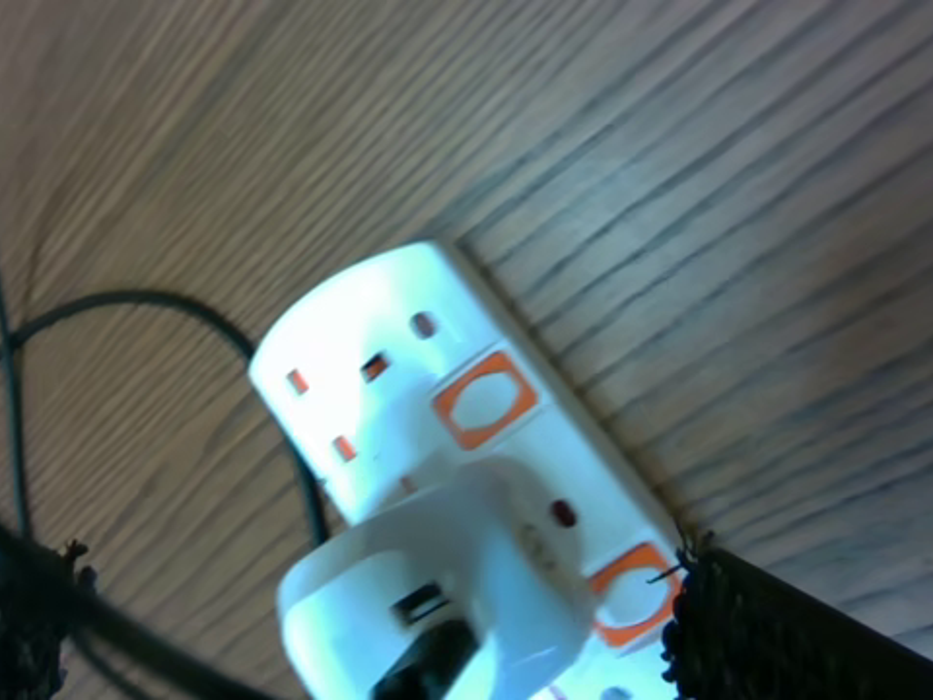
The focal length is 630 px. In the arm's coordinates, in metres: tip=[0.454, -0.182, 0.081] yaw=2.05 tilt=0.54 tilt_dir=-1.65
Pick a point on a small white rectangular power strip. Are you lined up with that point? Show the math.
Small white rectangular power strip: pixel (411, 387)
Going straight down, the gripper lands at: (460, 499)
Error right in the picture ≈ -0.023 m
Error up in the picture ≈ 0.015 m
Picture right, in the arm's axes = (cos(yaw), sin(yaw)) = (cos(2.05), sin(2.05)) = (-0.461, 0.887)
Picture up, in the arm's axes = (-sin(yaw), cos(yaw)) = (-0.887, -0.461)
Move = error right × picture right + error up × picture up = -0.023 × (-0.461, 0.887) + 0.015 × (-0.887, -0.461) = (-0.003, -0.027) m
Target = tip + move = (0.454, -0.182) + (-0.003, -0.027) = (0.451, -0.209) m
Distance to move = √((-0.003)² + (-0.027)²) = 0.027 m
Lined up (within 0.02 m)? 0.027 ≥ 0.02, so no
